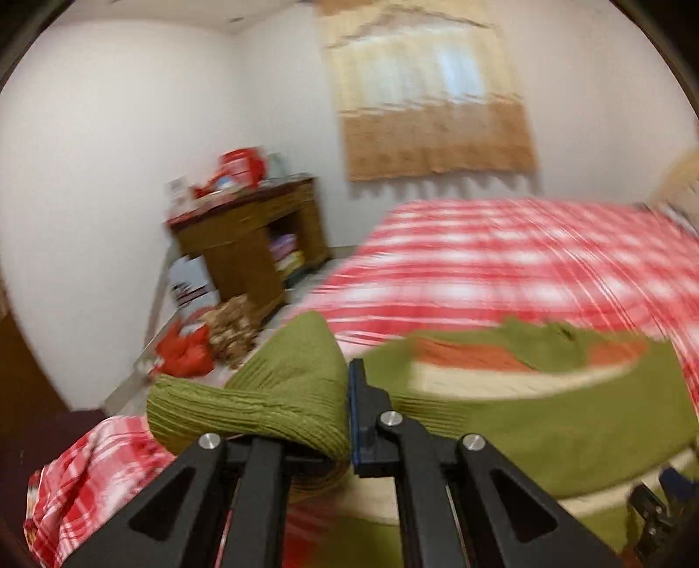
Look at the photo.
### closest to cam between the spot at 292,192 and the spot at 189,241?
the spot at 189,241

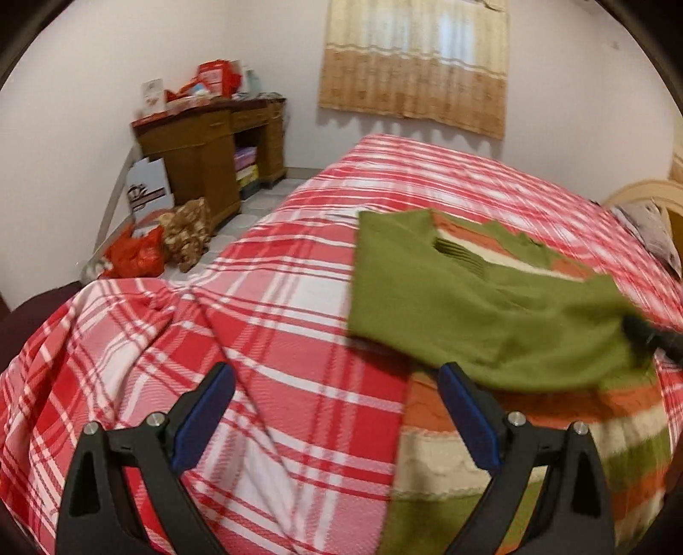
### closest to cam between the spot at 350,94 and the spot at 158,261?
the spot at 158,261

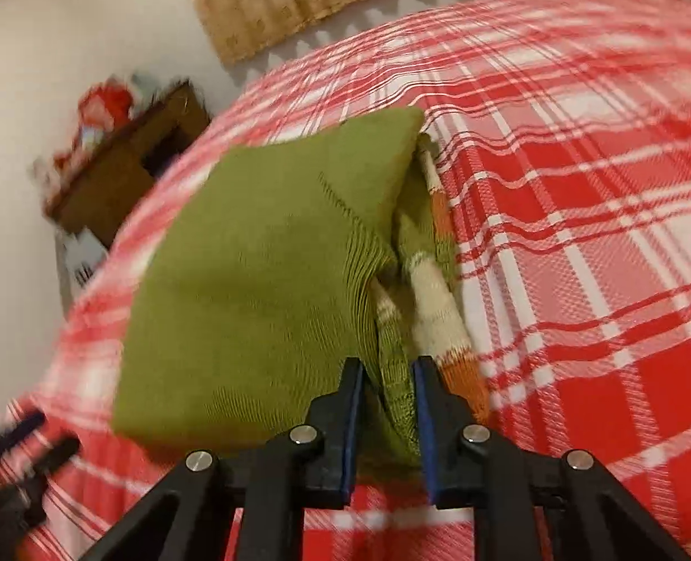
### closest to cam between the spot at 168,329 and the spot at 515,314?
the spot at 515,314

